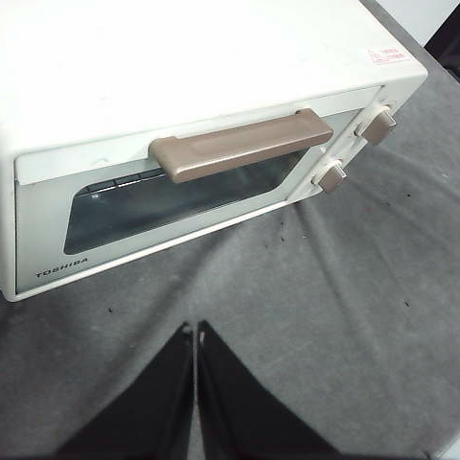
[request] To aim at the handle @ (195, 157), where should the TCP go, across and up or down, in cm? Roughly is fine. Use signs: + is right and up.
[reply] (0, 2)
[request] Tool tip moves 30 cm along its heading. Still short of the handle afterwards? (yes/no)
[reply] No.
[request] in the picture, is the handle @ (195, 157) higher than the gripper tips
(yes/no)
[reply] Yes.
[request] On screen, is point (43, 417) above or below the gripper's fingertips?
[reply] Below.
